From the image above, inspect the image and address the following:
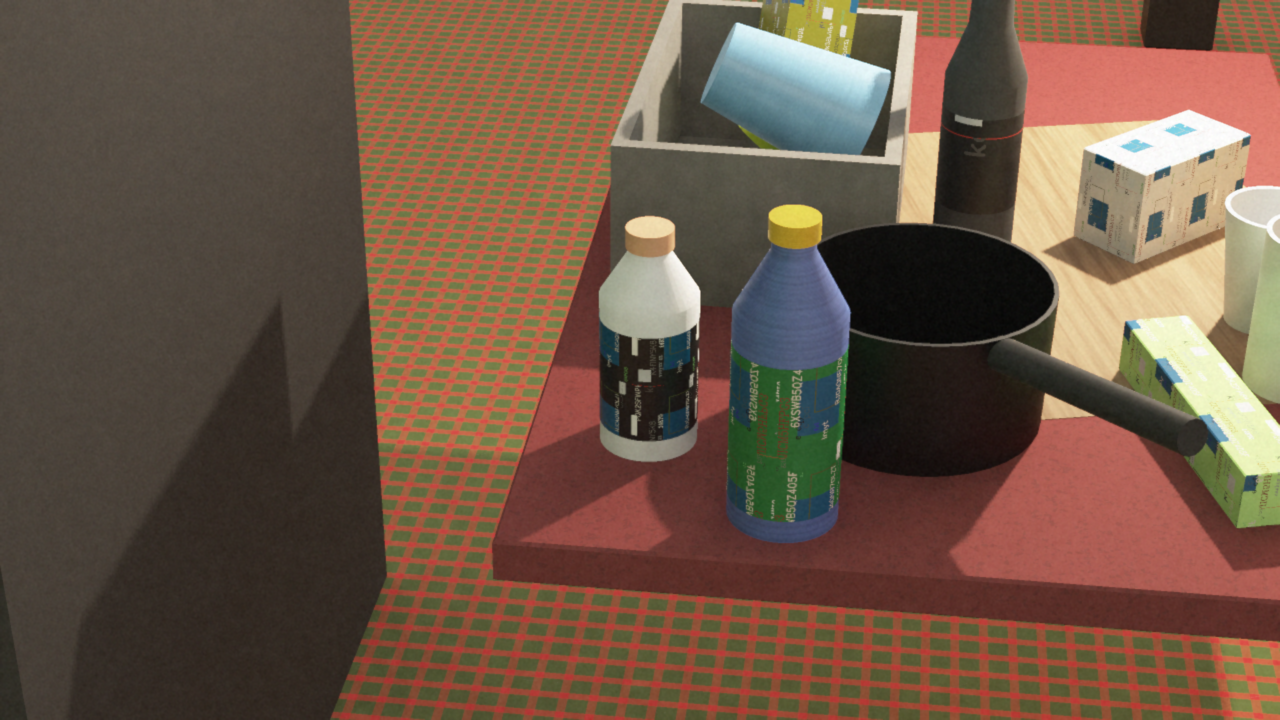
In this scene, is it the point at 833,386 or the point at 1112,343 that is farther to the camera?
the point at 1112,343

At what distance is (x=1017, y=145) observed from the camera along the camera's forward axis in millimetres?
1548

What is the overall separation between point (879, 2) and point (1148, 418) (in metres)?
2.934

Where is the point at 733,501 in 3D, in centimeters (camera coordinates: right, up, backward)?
(5.6, -8.5, -127.2)

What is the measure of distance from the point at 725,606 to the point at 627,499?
1.062m

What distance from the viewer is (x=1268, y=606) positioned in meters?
1.217

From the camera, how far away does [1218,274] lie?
1.568m

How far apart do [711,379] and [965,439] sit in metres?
0.196

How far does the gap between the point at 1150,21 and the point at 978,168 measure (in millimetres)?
2381

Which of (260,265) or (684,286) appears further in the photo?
(260,265)

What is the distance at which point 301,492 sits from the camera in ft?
6.566

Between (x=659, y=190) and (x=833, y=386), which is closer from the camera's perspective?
(x=833, y=386)

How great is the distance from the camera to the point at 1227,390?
4.415 feet

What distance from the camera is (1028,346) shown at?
1.273m

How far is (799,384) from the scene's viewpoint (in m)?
1.209

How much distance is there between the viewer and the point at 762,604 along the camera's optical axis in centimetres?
234.7

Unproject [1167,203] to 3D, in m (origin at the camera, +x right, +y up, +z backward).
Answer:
(0.392, 0.116, -1.576)

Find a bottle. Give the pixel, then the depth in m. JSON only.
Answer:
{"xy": [649, 348], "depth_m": 1.300}
